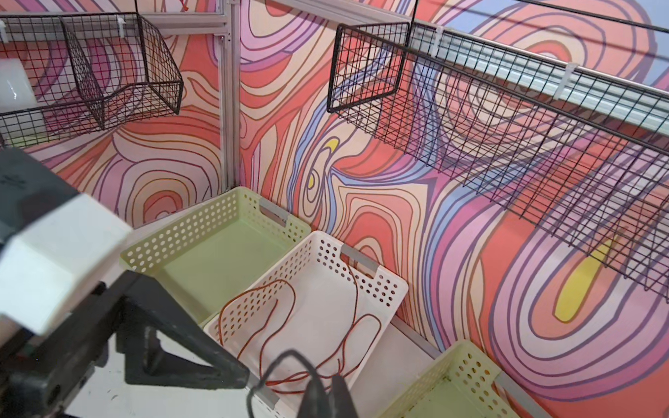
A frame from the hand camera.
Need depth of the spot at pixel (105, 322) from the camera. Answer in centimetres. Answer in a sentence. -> Looking through the camera, the spot at pixel (105, 322) is about 16.3 cm away.
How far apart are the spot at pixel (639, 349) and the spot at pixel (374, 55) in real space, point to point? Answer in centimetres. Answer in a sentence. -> The Euclidean distance from the spot at pixel (639, 349) to the spot at pixel (374, 55) measures 51.4 cm.
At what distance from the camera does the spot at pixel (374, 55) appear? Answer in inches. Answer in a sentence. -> The spot at pixel (374, 55) has a depth from the camera of 21.0 in.
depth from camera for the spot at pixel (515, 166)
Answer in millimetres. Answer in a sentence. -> In this image, the depth of the spot at pixel (515, 166) is roughly 453 mm.
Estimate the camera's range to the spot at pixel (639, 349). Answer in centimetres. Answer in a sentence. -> In camera coordinates, the spot at pixel (639, 349) has a depth of 42.5 cm.
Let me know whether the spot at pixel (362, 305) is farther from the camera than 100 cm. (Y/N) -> N
